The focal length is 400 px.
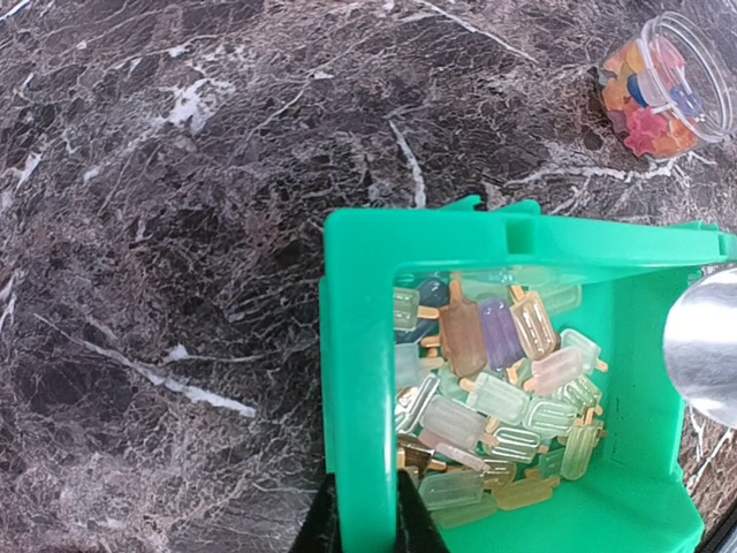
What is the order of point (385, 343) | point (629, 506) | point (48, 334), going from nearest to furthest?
1. point (385, 343)
2. point (629, 506)
3. point (48, 334)

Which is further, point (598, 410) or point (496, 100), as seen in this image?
point (496, 100)

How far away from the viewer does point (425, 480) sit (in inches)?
5.33

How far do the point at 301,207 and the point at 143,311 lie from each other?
8.3cm

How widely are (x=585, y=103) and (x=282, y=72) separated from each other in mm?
178

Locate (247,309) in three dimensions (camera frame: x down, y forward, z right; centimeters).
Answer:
(1.3, 16.1, -4.7)

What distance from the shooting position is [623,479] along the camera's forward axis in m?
0.143

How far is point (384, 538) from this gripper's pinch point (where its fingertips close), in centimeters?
2.9

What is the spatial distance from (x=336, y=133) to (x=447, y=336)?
0.334 feet

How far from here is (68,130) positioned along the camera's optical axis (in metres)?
0.149

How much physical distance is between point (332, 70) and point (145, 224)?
11.2 centimetres

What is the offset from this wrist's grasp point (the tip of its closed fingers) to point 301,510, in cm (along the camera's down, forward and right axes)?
(5.3, 6.6, -2.9)

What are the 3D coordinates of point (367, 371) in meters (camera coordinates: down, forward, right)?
(0.015, 0.063, 0.001)

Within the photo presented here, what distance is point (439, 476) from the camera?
0.450ft

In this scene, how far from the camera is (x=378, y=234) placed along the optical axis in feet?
0.211

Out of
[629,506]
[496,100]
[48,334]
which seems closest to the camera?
[629,506]

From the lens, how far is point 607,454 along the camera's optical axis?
16.1 cm

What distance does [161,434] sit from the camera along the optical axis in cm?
15.1

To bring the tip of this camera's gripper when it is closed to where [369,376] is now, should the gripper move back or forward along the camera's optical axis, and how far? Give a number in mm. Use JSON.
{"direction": "back", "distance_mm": 30}

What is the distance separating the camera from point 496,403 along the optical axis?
14.4cm

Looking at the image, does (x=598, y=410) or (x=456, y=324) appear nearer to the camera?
(x=456, y=324)

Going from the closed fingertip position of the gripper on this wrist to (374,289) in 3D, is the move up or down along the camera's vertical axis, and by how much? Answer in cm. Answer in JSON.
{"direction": "up", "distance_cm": 5.2}

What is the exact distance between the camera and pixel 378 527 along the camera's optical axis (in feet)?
0.209

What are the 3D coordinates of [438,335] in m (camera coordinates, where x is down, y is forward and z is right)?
(0.021, 0.140, 0.028)

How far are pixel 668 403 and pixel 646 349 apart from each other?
0.092ft

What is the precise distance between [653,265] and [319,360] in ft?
0.424

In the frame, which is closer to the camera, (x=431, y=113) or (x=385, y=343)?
(x=385, y=343)
